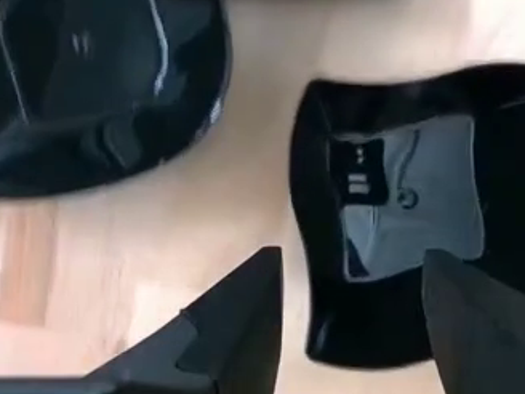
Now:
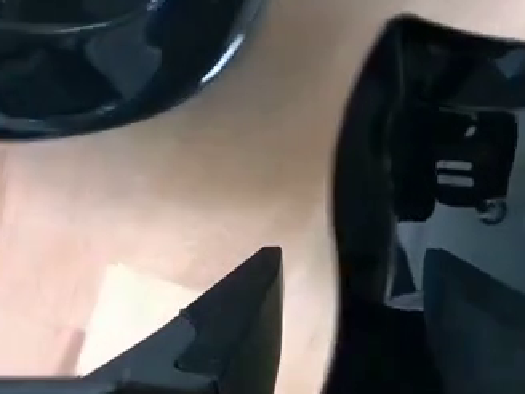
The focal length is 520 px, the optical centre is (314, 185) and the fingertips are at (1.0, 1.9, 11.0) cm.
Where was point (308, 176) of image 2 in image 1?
[273, 196]
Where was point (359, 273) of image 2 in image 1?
[323, 256]
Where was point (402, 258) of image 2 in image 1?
[351, 246]
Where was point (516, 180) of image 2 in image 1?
[421, 174]
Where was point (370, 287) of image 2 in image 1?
[332, 269]
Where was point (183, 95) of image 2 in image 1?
[185, 147]
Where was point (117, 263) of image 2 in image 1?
[145, 281]
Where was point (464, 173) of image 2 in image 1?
[371, 180]
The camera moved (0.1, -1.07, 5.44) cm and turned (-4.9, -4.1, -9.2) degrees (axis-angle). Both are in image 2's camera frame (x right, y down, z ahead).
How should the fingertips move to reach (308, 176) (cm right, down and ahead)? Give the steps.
Match in image 1: (273, 196)
Lens distortion: small
Without the rotation = (273, 196) rotated by (4.9, 4.1, 9.2) degrees = (312, 148)
Parallax in y = 148 − 176 = -28 px
Pixels from centre = 148 − 185 = -37 px
Depth = (focal length × move down − pixels from centre × move ahead) ÷ parallax = (520 × (-1.07) − (-37) × 5.44) ÷ (-28) = (-556.4 − (-201.28)) ÷ (-28) = -355.12 ÷ (-28) = 12.7 cm
Right of the camera = (x − centre x) × depth ÷ focal length = (308 − 314) × 12.7 ÷ 520 = -0.1 cm
Down from the camera = (y − centre y) × depth ÷ focal length = (176 − 185) × 12.7 ÷ 520 = -0.2 cm
Offset = (right, down, depth) − fingertips = (-0.1, -0.2, 12.7) − (1.0, 1.9, 11.0) = (-1.1, -2.1, 1.7) cm
Between the fingers? no
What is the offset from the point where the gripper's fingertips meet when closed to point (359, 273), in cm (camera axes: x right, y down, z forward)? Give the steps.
Match in image 1: (323, 256)
Lens distortion: small
Without the rotation = (323, 256) rotated by (4.9, 4.1, 9.2) degrees = (352, 215)
Parallax in y = 215 − 273 = -58 px
Pixels from centre = 215 − 185 = 30 px
Depth = (focal length × move down − pixels from centre × move ahead) ÷ parallax = (520 × (-1.07) − 30 × 5.44) ÷ (-58) = (-556.4 − 163.2) ÷ (-58) = -719.6 ÷ (-58) = 12.4 cm
Right of the camera = (x − centre x) × depth ÷ focal length = (359 − 314) × 12.4 ÷ 520 = 1.1 cm
Down from the camera = (y − centre y) × depth ÷ focal length = (273 − 185) × 12.4 ÷ 520 = 2.1 cm
Offset = (right, down, depth) − fingertips = (1.1, 2.1, 12.4) − (1.0, 1.9, 11.0) = (0.1, 0.2, 1.4) cm
Between the fingers? maybe
